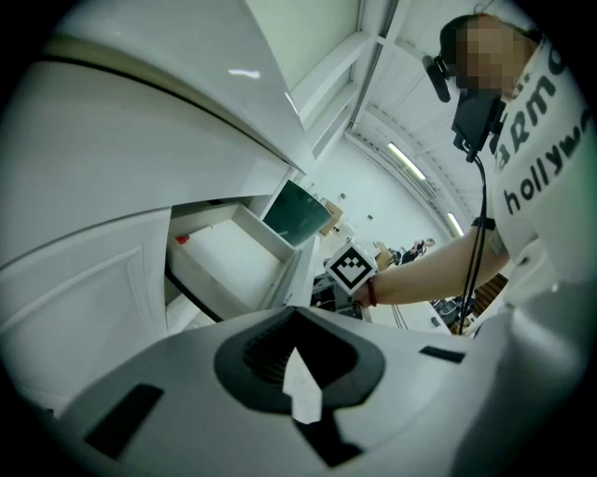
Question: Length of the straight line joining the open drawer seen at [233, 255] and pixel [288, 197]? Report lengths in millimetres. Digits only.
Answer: 635

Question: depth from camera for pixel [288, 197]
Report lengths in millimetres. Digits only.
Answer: 850

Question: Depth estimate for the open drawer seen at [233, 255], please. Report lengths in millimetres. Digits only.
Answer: 298

